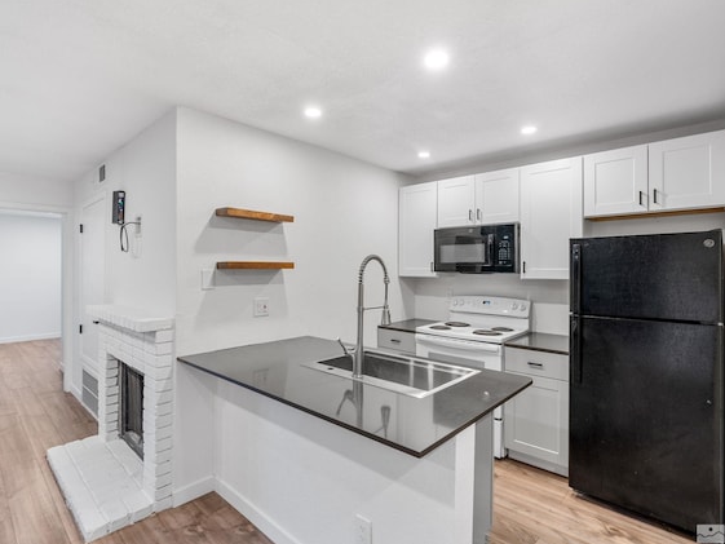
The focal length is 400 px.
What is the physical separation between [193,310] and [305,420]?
3.39 ft

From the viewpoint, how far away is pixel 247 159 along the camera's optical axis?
108 inches

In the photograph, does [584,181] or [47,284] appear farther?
[47,284]

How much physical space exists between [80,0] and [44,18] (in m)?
0.25

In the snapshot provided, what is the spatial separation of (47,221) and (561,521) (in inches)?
359

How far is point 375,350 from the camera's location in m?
2.50

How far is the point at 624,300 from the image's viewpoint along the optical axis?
2.35m

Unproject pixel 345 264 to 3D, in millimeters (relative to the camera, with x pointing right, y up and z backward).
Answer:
(-145, 67, -3486)

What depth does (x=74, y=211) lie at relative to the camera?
4438 mm

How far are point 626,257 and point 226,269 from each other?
241cm

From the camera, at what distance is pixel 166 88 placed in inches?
85.7

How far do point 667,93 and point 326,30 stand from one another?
1926 mm

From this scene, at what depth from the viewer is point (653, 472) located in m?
2.26

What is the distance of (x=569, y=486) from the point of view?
2606mm

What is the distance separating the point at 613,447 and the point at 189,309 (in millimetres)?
2648

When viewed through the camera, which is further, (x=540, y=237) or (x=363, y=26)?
(x=540, y=237)

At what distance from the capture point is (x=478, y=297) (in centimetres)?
369

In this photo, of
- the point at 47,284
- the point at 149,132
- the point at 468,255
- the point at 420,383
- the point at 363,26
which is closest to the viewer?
the point at 363,26

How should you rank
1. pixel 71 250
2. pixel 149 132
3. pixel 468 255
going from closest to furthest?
pixel 149 132 → pixel 468 255 → pixel 71 250

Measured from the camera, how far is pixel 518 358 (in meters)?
2.89

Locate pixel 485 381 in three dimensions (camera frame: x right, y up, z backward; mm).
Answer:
(575, -515, -1900)

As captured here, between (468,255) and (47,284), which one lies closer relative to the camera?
(468,255)

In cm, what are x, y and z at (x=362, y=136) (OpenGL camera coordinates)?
(0, 100, -299)
